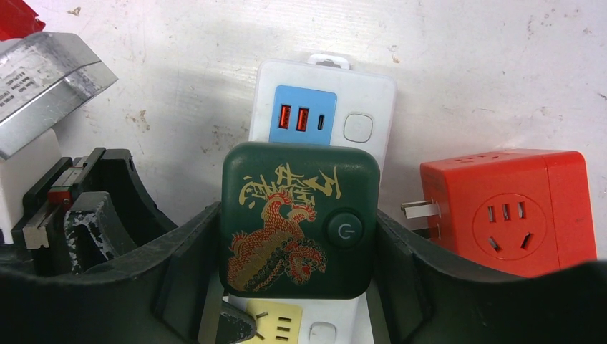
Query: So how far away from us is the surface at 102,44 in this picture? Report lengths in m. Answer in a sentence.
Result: The z-distance from the camera to the surface at 102,44 is 0.231 metres.
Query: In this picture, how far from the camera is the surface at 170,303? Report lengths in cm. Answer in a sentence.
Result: The camera is separated from the surface at 170,303 by 7.8 centimetres.
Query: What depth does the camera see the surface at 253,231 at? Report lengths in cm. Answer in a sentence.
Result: The surface at 253,231 sits 10.8 centimetres from the camera.
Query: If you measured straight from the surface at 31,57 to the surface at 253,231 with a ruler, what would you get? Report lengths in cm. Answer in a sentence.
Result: A straight line from the surface at 31,57 to the surface at 253,231 would be 8.8 centimetres long.
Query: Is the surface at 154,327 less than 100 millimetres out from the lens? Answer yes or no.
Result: yes
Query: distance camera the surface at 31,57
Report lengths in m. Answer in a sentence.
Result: The depth of the surface at 31,57 is 0.095 metres.
